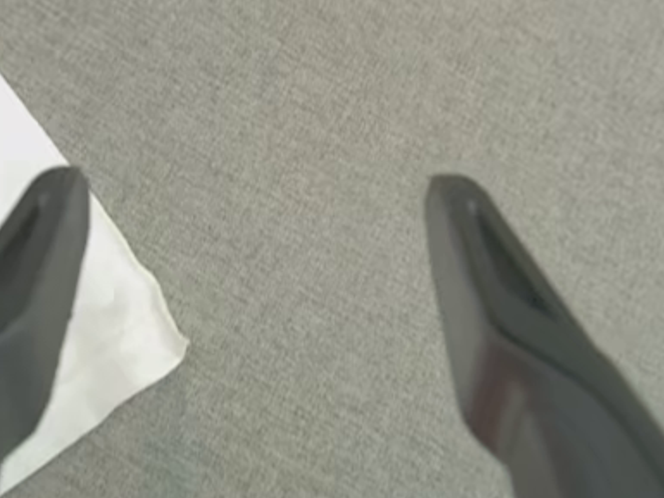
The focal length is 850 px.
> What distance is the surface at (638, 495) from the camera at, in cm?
about 7.3 centimeters
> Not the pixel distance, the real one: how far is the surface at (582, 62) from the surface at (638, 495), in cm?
about 28.4 centimeters
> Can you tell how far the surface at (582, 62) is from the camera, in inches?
about 13.1 inches
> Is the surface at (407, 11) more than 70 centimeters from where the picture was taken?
nope
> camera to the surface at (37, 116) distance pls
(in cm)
about 25.4 centimeters
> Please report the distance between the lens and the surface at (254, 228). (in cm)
about 26.9 centimeters
